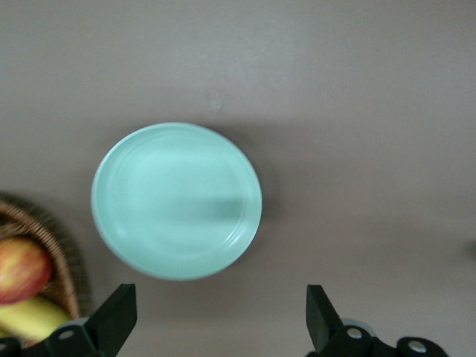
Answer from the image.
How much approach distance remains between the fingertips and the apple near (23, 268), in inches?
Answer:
Roughly 5.8 in ahead of the tips.
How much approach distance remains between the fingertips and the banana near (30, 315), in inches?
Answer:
Roughly 7.0 in ahead of the tips.
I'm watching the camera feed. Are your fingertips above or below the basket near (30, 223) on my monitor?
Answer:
The fingertips appear below the basket near (30, 223) in the photo.
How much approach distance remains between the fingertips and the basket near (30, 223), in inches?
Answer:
Roughly 6.5 in ahead of the tips.
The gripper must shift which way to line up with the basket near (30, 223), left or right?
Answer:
I'm going with left.
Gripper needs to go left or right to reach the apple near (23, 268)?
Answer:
The apple near (23, 268)? left.
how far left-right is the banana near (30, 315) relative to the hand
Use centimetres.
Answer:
24.8 cm left or so.
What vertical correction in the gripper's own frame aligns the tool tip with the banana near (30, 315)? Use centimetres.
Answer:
Move the gripper 11.9 cm down.
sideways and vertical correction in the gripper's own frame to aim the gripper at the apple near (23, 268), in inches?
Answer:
Move the gripper 9.0 in left and 1.8 in down.
